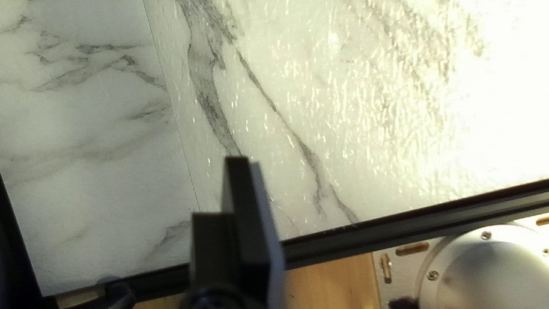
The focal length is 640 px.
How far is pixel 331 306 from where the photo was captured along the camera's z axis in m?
0.60

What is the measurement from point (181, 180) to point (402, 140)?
184mm

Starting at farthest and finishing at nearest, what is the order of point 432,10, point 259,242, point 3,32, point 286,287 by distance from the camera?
point 286,287
point 432,10
point 3,32
point 259,242

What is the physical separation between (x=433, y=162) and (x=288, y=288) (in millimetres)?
163

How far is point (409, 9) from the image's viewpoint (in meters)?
0.54

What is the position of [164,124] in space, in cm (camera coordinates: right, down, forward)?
(-9.0, -2.5, 53.4)

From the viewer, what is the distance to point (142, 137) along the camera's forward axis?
535 mm

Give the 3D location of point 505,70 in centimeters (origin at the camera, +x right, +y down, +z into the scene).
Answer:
(17.8, -6.5, 55.8)

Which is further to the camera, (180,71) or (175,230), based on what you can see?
(175,230)

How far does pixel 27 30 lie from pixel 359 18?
0.846ft

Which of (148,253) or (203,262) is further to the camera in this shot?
(148,253)

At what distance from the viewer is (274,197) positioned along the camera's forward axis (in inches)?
22.21

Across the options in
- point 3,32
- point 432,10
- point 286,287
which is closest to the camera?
point 3,32

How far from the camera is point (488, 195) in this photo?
59.1 cm

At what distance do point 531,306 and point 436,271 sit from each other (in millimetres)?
115

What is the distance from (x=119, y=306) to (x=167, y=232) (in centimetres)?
7.6

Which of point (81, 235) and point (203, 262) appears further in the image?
point (81, 235)

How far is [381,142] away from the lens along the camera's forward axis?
0.56 metres

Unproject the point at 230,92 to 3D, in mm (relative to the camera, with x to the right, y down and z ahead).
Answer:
(-36, -49, 534)

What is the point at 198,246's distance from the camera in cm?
12.7

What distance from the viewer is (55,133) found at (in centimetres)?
52.4

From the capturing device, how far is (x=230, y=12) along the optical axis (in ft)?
1.70

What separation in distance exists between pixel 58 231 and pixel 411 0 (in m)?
0.34
